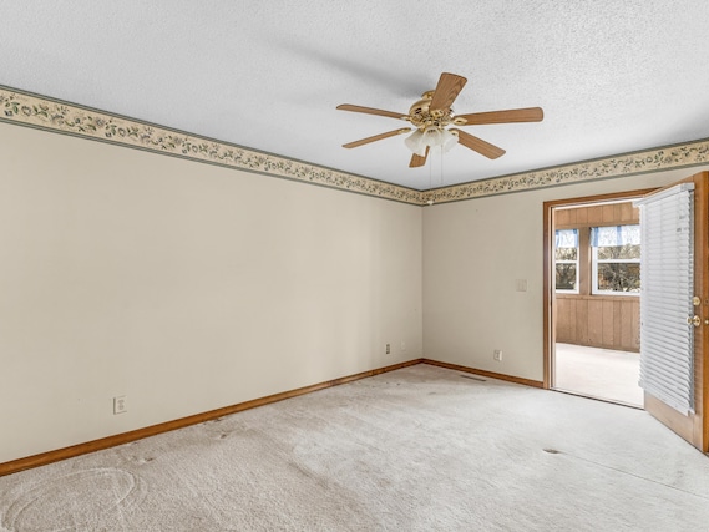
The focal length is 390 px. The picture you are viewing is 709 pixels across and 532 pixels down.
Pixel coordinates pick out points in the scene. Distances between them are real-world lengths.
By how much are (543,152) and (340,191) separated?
7.05ft

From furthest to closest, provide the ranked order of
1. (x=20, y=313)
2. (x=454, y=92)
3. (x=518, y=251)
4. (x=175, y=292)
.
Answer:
(x=518, y=251) > (x=175, y=292) > (x=20, y=313) > (x=454, y=92)

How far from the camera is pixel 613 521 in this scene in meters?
2.01

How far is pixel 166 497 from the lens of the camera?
2228 millimetres

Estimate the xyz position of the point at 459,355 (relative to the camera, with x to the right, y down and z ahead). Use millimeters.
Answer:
(1367, 1170, 5098)

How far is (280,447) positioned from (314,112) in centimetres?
246

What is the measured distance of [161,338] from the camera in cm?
315

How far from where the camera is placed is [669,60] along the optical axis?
2.11 metres

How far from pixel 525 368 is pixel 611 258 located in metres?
3.65

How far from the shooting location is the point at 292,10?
1.75 m

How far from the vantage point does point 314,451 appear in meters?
2.80

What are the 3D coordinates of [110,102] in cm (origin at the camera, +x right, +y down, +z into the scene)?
(-169, -113, 272)

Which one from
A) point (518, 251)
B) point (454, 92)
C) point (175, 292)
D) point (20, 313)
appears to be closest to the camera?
point (454, 92)

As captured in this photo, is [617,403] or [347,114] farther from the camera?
[617,403]

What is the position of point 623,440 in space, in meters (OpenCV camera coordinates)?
(2.07, 1.34, 2.99)

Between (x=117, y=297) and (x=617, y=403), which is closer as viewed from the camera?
(x=117, y=297)

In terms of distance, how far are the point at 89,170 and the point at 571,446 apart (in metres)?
4.05

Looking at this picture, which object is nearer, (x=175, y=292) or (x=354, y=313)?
(x=175, y=292)

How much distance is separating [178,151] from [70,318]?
4.97 feet

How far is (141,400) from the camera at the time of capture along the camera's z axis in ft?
9.96

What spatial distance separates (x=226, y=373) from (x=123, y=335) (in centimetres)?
93

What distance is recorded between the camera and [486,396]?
4.01 meters

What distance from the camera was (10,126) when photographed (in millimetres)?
2528
